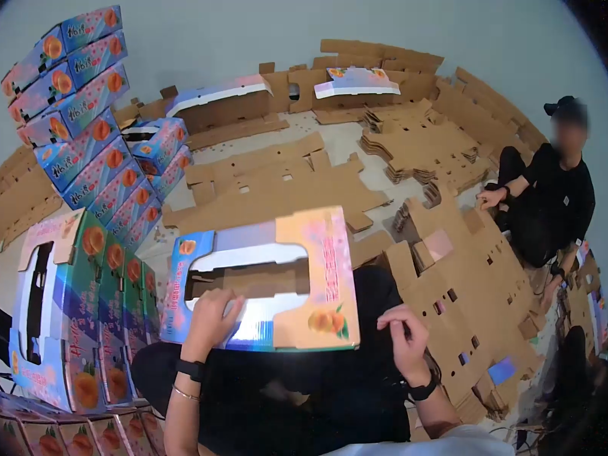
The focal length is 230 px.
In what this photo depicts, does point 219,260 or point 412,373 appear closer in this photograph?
point 412,373

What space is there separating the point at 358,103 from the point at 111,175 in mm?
1346

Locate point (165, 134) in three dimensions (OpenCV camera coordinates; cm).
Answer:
(-52.4, -35.9, 72.6)

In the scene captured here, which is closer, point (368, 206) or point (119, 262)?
point (119, 262)

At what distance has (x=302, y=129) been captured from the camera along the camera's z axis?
1.093 meters

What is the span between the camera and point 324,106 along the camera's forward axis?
119.6 centimetres

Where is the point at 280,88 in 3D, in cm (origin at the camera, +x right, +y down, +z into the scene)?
(-10.7, -72.0, 104.7)

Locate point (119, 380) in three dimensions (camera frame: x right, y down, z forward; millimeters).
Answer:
(-364, 318, 281)

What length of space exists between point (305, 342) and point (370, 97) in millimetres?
1484

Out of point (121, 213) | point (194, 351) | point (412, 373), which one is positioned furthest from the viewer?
point (121, 213)

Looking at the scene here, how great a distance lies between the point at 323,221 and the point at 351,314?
17.3cm

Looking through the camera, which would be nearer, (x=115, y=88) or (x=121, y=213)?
(x=115, y=88)

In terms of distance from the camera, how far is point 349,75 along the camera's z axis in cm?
106.3

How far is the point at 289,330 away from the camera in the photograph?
0.335 metres

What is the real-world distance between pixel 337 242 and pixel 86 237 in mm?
483

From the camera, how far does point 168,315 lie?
40.2cm

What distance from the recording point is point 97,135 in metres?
0.386

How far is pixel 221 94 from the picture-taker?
831mm

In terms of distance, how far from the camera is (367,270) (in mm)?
677

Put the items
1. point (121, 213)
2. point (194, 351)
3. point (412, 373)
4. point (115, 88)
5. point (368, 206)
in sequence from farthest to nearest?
point (368, 206) > point (121, 213) > point (115, 88) > point (194, 351) > point (412, 373)

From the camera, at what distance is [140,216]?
664 millimetres

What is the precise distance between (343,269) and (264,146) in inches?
30.62

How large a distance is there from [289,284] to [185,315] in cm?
22.4
